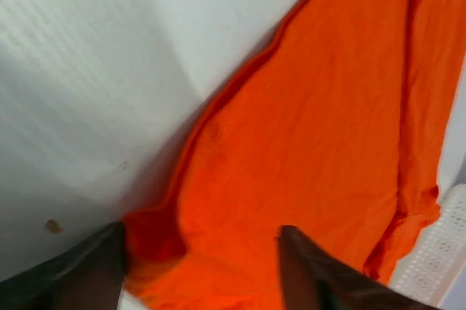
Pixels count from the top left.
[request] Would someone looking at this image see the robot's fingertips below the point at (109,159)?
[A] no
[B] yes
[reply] [B]
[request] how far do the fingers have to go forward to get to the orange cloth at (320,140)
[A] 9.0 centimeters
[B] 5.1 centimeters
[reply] [A]
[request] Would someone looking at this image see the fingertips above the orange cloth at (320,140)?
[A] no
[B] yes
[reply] [A]
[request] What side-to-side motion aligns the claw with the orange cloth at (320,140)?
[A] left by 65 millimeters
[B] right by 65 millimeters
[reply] [B]
